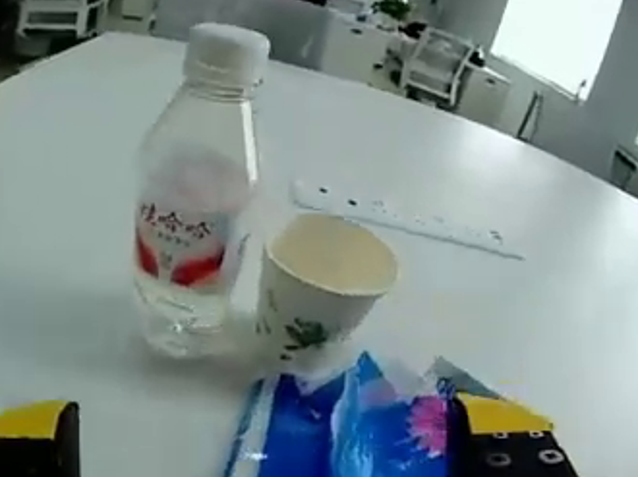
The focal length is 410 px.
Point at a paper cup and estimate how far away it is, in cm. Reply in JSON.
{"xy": [325, 269], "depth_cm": 22.8}
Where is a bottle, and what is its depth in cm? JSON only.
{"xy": [198, 153], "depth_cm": 15.8}
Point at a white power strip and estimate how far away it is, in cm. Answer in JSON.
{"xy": [325, 199], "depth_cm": 41.3}
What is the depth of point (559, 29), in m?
2.59
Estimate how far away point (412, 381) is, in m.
0.21
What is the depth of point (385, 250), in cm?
22.2
